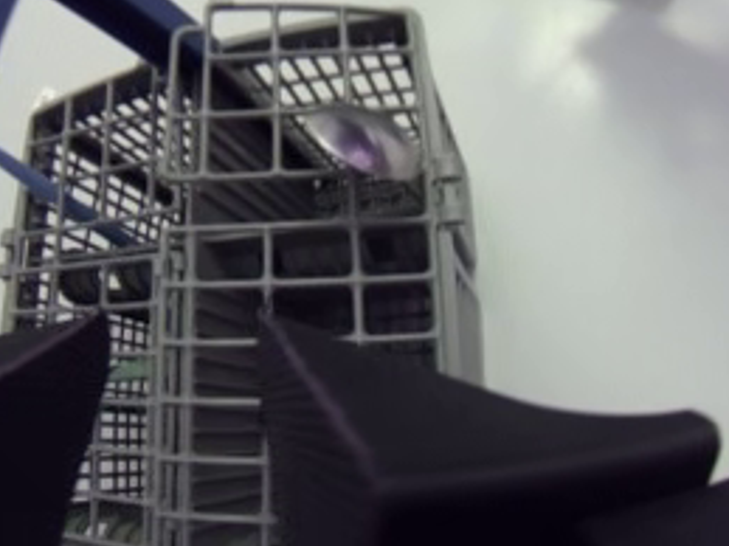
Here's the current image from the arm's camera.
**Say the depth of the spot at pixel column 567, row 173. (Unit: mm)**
272

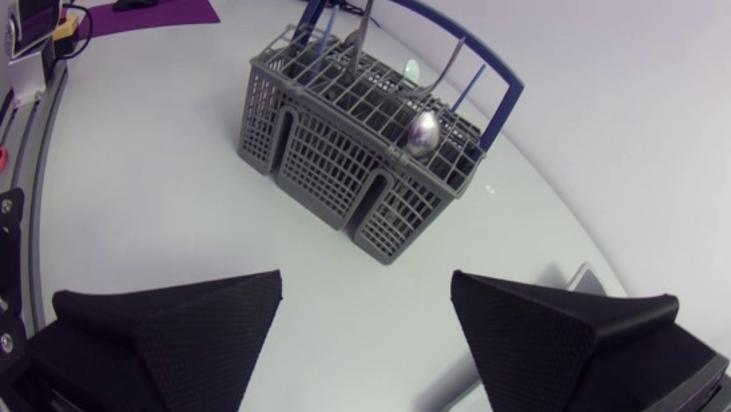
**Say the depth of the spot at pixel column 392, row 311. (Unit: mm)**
277

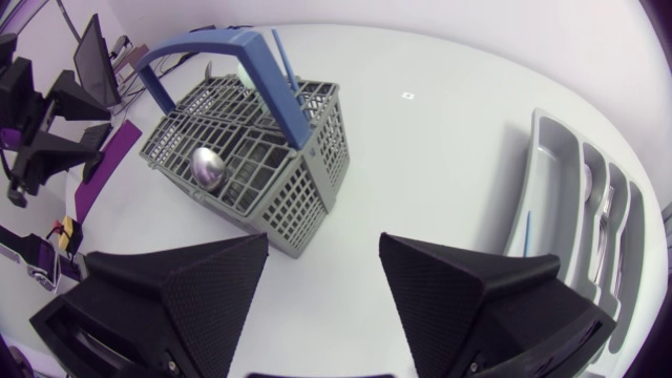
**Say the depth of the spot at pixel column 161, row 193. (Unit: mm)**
356

